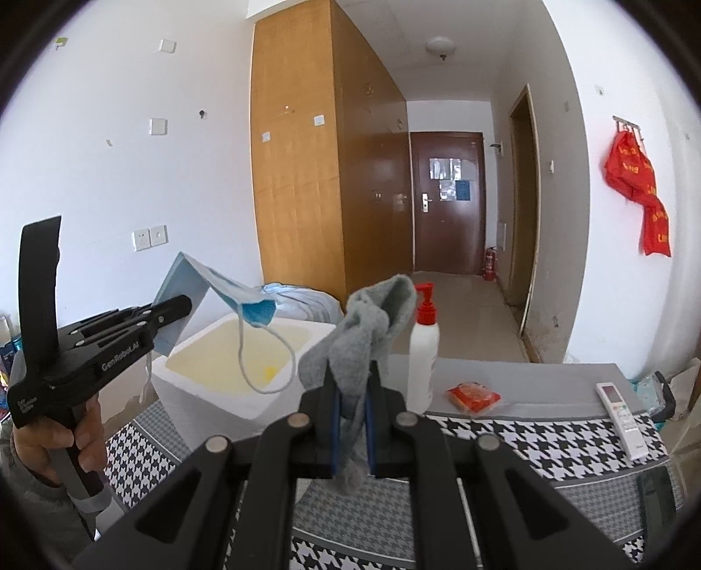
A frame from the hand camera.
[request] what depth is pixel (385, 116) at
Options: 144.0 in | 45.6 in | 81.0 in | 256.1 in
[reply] 81.0 in
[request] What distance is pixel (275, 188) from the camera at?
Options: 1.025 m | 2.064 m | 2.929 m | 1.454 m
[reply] 1.454 m
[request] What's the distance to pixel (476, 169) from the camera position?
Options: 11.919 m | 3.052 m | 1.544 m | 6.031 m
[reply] 3.052 m
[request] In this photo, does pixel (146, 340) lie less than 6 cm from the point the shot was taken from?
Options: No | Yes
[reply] No
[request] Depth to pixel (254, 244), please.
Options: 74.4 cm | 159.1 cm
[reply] 159.1 cm
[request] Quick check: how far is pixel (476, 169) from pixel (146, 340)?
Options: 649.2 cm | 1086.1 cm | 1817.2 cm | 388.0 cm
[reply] 388.0 cm
